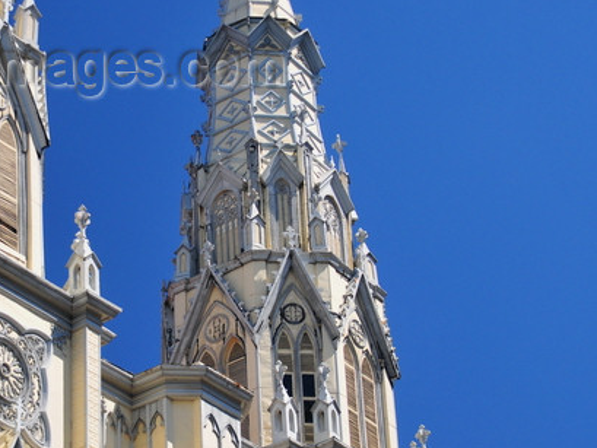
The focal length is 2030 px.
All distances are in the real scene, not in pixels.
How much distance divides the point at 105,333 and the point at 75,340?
67cm

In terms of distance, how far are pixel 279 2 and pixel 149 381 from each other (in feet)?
47.2

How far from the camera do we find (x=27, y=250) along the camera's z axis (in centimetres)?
3362

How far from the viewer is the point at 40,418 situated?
104ft

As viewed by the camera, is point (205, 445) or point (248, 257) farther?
point (248, 257)

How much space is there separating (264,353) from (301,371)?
853mm

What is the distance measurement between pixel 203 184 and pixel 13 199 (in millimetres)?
10351

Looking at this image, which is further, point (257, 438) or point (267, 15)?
point (267, 15)

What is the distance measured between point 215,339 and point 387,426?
3950 millimetres

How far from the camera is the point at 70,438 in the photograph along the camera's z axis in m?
32.1

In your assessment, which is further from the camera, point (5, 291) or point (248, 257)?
point (248, 257)

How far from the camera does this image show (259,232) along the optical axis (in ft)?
138

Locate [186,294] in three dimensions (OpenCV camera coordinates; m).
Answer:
(-2.36, 1.47, 42.55)

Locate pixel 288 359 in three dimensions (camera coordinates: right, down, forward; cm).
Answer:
(-20, 271, 4050)

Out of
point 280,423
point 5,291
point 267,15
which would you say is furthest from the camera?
point 267,15

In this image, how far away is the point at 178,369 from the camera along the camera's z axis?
3467cm

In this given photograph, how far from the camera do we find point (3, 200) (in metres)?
33.8

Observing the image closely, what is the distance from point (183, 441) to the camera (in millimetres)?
34585

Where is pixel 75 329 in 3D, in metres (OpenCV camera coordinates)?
(-3.65, 1.72, 33.10)

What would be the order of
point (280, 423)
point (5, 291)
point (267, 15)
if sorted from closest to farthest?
1. point (5, 291)
2. point (280, 423)
3. point (267, 15)

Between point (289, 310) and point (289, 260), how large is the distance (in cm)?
109

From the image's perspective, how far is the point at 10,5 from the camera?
120ft

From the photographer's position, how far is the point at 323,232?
139 ft
